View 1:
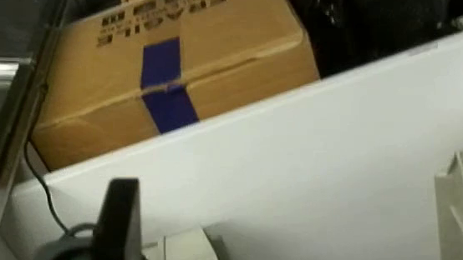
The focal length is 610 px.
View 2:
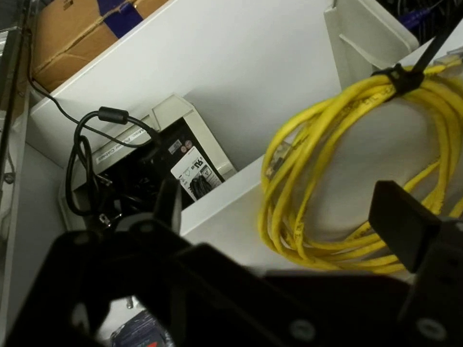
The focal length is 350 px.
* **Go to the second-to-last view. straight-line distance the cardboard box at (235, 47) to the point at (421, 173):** 239mm
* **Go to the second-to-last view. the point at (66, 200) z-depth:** 606mm
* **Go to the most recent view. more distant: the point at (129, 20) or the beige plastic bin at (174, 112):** the point at (129, 20)
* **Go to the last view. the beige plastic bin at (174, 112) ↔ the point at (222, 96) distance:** 116mm
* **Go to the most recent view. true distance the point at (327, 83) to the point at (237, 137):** 169mm
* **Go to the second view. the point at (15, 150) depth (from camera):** 360mm
